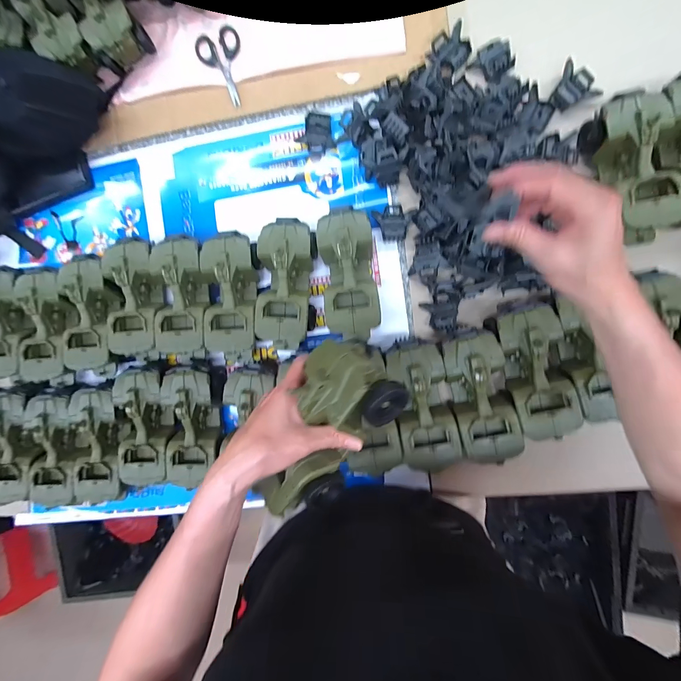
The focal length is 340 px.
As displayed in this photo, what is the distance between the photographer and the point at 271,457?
28.2cm

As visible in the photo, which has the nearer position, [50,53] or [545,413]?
[545,413]

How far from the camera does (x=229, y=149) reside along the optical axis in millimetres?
566

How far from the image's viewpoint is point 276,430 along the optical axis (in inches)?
11.45

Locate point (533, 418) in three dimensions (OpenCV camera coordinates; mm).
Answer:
(257, 104, 449)

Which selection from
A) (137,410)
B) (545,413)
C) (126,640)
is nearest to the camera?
(126,640)

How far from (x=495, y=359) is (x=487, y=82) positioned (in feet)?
1.35

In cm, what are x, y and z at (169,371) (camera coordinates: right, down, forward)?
(-26.6, 4.8, 52.5)

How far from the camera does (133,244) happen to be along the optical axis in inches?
20.22

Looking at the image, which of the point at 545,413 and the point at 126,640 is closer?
the point at 126,640

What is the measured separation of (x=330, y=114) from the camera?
1.764 feet

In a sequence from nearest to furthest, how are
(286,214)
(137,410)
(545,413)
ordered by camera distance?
(545,413)
(137,410)
(286,214)

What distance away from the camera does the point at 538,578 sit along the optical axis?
0.93 m

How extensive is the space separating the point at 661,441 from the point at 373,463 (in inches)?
12.01

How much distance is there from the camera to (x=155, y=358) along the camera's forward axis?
555 mm

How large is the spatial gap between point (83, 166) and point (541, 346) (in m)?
0.79

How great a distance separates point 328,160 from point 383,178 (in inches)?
3.96

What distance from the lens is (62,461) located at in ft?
1.76

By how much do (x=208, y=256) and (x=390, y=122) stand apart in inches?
12.81

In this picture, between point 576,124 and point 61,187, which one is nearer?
point 576,124

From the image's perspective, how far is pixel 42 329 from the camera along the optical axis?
545mm

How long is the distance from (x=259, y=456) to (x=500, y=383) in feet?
1.26

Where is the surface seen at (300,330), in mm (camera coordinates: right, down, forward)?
(-58, -15, 489)
